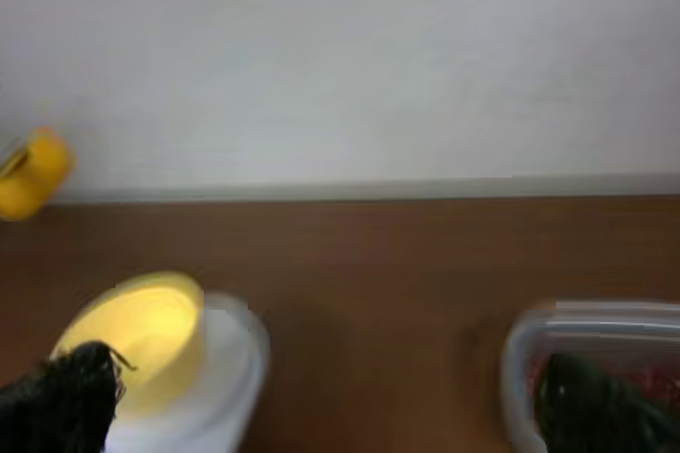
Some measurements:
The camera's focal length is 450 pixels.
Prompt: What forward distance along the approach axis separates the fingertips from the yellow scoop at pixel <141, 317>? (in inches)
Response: About 10.0 inches along the axis.

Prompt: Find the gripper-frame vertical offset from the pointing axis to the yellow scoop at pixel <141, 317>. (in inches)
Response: It's 7.5 inches down.

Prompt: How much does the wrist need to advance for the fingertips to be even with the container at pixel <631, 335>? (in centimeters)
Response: Around 17.0 centimeters to go.

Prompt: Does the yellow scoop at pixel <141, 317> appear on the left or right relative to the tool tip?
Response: My answer: left.

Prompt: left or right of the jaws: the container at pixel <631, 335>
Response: Hmm, right.

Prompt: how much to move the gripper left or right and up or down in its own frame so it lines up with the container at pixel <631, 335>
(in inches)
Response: You'd move 8.1 inches right and 5.4 inches down.

